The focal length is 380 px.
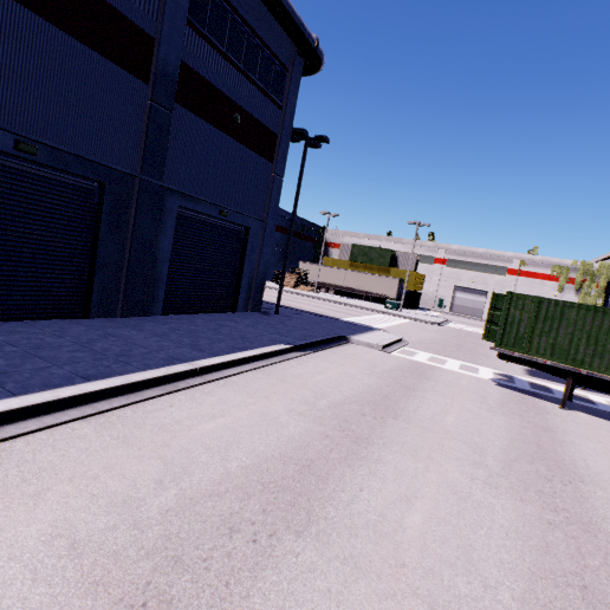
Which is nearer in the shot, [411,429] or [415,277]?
[411,429]

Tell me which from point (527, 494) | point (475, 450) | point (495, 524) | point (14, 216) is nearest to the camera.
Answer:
point (495, 524)

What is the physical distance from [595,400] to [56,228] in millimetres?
20546

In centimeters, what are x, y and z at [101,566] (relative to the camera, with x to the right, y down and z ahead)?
(-194, 249, 364)

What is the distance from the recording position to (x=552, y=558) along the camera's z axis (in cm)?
497

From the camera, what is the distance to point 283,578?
3.88 metres

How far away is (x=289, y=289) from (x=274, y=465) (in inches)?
1581

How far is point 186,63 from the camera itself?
1372cm

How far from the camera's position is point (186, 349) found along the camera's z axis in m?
10.8

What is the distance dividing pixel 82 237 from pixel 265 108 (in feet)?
35.9

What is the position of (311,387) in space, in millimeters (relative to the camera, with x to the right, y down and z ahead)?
(180, 2227, 10287)

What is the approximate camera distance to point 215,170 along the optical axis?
53.1ft

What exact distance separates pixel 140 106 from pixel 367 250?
1847 inches

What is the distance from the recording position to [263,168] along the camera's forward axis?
62.7ft

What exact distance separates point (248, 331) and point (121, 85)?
9.23 meters

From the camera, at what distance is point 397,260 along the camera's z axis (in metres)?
57.5

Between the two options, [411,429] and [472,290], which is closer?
[411,429]

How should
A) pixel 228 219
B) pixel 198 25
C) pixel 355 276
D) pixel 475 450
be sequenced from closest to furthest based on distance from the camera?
pixel 475 450 < pixel 198 25 < pixel 228 219 < pixel 355 276

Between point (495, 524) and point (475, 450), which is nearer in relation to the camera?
point (495, 524)

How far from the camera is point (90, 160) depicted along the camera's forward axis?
11.3m

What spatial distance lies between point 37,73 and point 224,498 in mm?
11389

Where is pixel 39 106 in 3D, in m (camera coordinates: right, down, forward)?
(-7.00, -5.23, 9.96)

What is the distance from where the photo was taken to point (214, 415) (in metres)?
7.41
